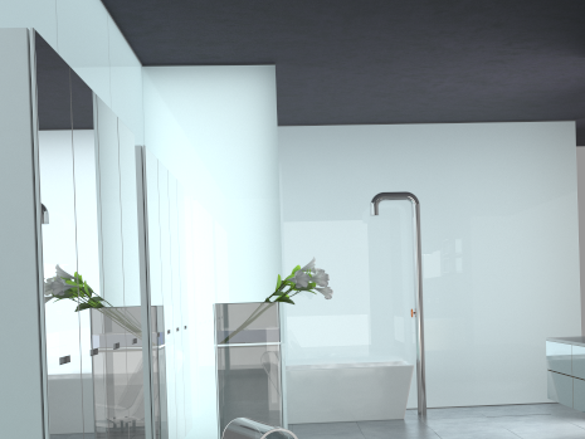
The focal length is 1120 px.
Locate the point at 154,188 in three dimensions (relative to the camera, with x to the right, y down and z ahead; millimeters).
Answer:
(-972, -215, 8080)

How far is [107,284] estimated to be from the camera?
5.85m

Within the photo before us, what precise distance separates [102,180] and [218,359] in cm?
439

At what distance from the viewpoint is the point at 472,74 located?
11684 millimetres

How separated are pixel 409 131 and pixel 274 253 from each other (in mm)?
4564

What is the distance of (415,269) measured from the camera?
13.9 m

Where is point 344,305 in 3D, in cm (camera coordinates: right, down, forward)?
(68, 112, 1464)

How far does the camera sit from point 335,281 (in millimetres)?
14655

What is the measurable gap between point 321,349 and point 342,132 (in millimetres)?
2854

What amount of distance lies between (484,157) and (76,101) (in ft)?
33.4

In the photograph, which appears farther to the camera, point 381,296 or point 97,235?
point 381,296

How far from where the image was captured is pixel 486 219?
14.7 m

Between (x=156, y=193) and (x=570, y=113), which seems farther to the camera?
(x=570, y=113)

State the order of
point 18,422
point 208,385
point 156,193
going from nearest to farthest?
point 18,422
point 156,193
point 208,385

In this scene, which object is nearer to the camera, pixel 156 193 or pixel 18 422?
pixel 18 422

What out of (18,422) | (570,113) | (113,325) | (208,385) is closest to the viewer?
(18,422)

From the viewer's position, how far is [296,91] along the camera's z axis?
12.4 m

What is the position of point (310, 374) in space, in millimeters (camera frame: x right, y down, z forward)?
(210, 1866, 13400)

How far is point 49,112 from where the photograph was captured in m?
4.63

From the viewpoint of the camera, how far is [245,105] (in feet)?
35.9

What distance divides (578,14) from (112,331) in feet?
17.0

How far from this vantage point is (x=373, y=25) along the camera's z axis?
9542mm

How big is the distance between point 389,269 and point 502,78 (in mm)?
3639
